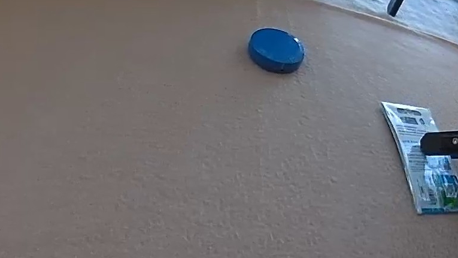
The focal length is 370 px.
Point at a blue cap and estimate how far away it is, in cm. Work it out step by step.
Pixel: (275, 51)
Edges: (249, 42), (302, 59)
Apparent size = √((302 - 249)² + (59 - 42)²) = 56 px
Real size ≈ 4.8 cm
Distance from the camera = focal length · real size / apparent size = 370 · 4.8 / 56 = 31.7 cm
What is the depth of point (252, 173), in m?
0.246
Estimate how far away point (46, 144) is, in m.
0.226
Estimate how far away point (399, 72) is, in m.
0.349
